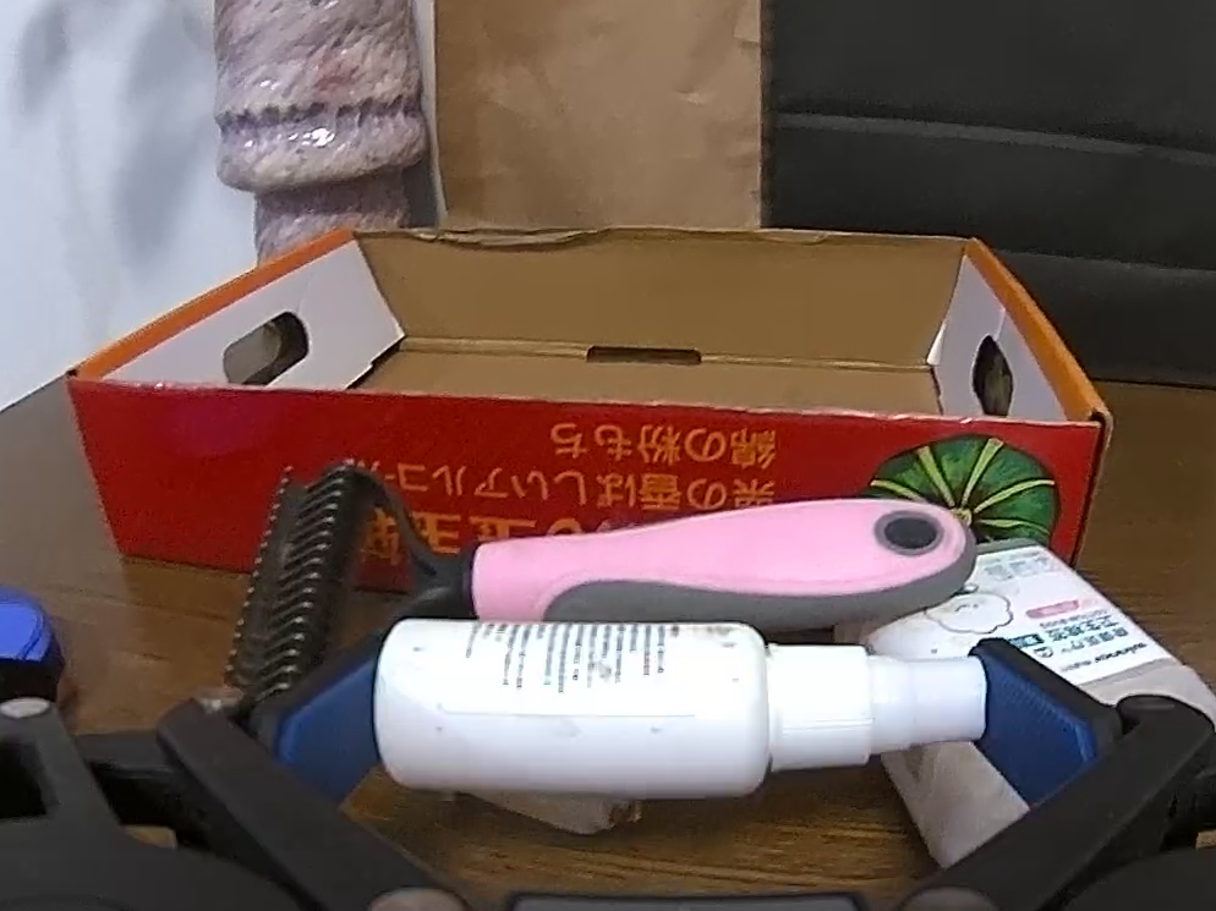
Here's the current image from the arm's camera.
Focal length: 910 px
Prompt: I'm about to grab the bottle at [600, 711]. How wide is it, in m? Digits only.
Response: 0.025

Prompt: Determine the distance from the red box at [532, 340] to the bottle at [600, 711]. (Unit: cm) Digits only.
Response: 37.2

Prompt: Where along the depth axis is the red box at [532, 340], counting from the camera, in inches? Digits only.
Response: 18.7

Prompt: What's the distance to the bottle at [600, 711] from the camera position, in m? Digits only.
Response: 0.119

